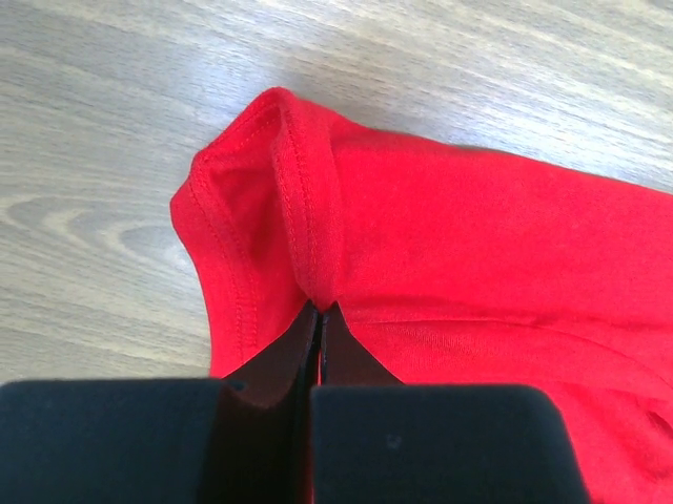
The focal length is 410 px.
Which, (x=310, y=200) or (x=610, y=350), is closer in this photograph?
(x=310, y=200)

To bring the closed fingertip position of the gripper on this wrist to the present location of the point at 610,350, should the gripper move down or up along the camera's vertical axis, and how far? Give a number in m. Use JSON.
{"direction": "down", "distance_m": 0.027}

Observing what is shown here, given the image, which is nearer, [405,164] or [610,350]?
[405,164]

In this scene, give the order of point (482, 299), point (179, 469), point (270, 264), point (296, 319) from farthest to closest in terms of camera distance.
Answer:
point (482, 299)
point (270, 264)
point (296, 319)
point (179, 469)

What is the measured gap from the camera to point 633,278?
18.6cm

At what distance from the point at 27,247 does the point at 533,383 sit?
23.8 centimetres

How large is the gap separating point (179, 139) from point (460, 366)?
0.519ft

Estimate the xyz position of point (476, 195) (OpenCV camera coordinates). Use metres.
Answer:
(0.056, -0.025, 0.167)

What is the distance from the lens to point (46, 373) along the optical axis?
19.4 cm

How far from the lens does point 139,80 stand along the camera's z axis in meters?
0.153

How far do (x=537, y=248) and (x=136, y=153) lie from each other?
172 millimetres

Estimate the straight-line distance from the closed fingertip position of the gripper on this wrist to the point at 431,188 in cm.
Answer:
6.5

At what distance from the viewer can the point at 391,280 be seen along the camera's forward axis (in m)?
0.175

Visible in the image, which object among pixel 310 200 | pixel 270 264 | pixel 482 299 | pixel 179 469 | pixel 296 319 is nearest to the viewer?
pixel 179 469

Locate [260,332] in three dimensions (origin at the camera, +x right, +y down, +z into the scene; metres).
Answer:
(-0.033, 0.032, 0.173)

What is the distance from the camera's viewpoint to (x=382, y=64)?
0.508 feet

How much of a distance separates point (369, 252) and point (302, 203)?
1.56 inches

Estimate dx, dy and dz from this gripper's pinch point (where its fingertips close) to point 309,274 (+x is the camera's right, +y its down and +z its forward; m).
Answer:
(-0.004, -0.012, 0.001)

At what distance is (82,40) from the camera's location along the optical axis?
147 millimetres

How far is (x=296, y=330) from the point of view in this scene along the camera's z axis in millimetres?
111

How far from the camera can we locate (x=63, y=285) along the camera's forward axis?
17.9 centimetres

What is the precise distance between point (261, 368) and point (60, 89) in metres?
0.140

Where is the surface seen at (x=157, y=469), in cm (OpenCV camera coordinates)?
(-1.3, 1.5, 2.9)

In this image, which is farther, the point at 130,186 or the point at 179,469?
the point at 130,186

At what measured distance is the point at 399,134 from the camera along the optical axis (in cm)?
16.3

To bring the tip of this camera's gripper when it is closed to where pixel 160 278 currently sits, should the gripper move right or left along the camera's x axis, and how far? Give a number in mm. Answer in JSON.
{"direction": "left", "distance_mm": 72}

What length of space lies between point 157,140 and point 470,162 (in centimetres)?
12.4
